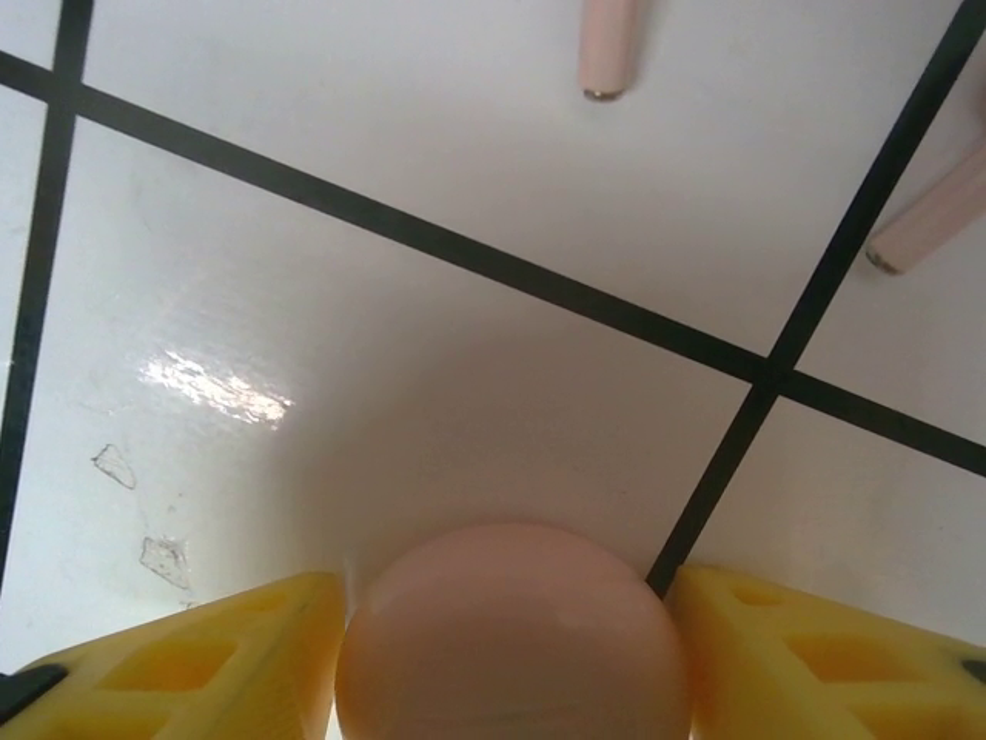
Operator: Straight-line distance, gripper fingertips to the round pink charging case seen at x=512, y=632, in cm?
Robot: Roughly 2.0 cm.
